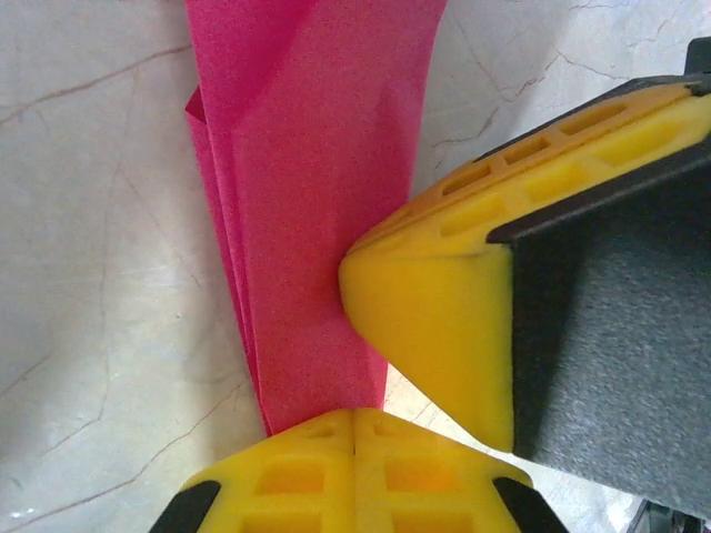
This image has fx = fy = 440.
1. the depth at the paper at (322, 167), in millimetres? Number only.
79
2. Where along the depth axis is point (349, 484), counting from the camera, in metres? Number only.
0.062
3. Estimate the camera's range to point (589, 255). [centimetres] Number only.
4.9
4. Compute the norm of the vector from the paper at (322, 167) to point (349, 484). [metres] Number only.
0.052
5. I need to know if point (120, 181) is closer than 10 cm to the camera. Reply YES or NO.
YES
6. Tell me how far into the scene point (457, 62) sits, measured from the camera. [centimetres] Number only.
10.6
